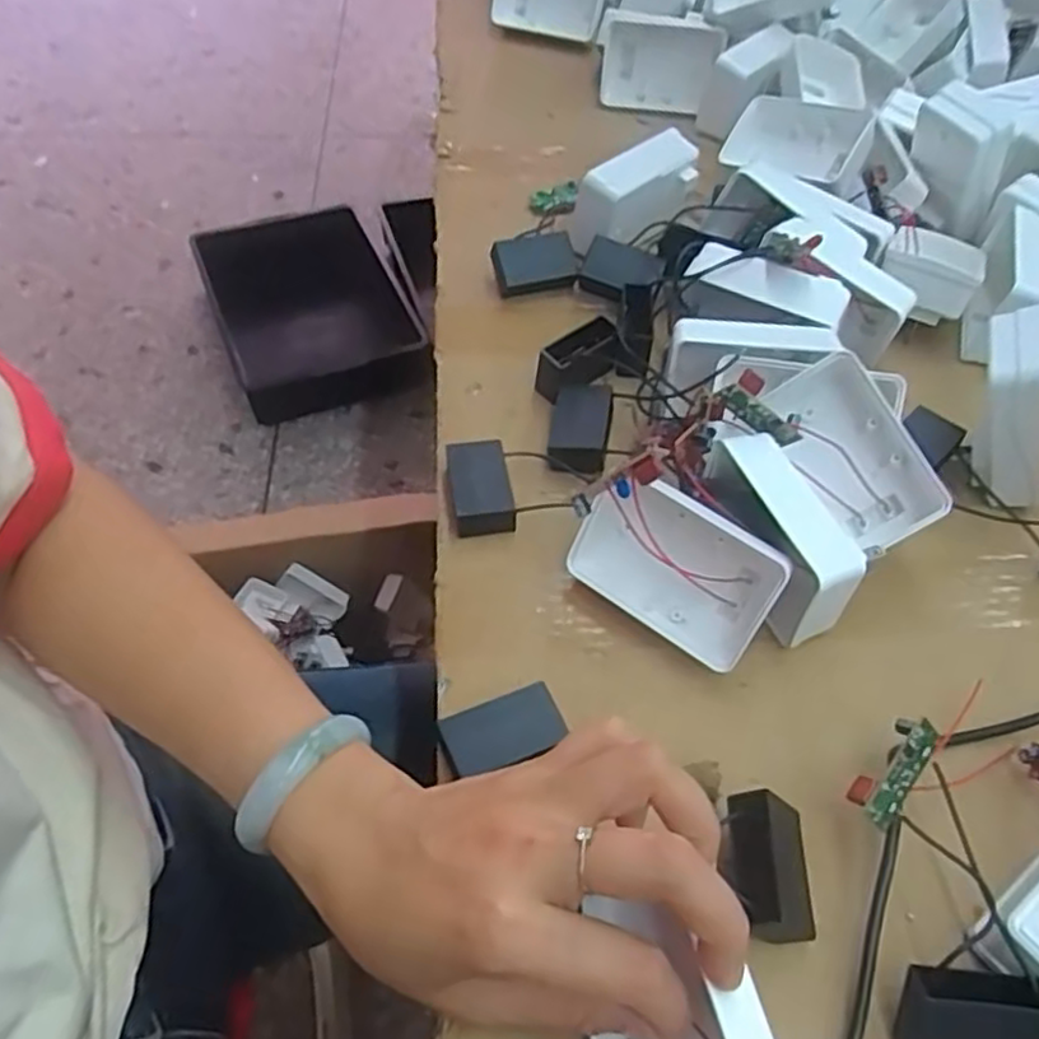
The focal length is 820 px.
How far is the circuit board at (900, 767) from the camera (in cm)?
31.3
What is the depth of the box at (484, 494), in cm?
40.8
